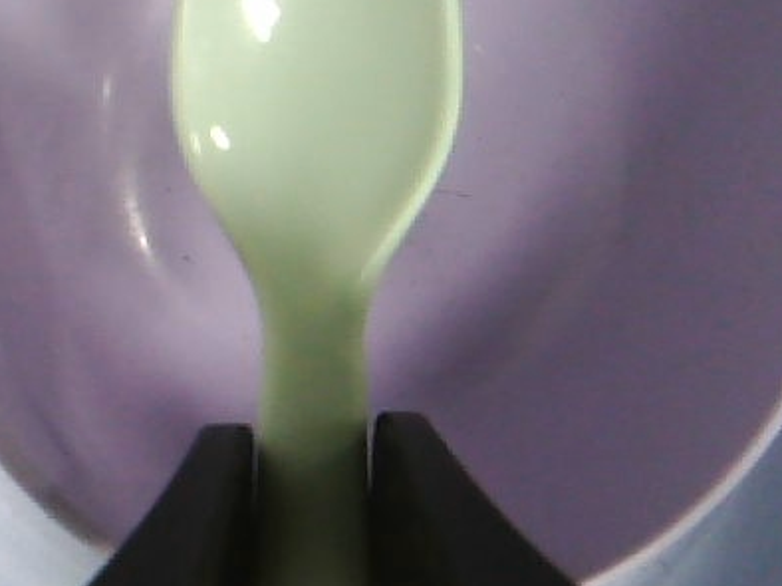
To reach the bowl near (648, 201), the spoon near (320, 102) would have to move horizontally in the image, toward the right.
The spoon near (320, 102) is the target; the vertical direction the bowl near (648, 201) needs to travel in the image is up.
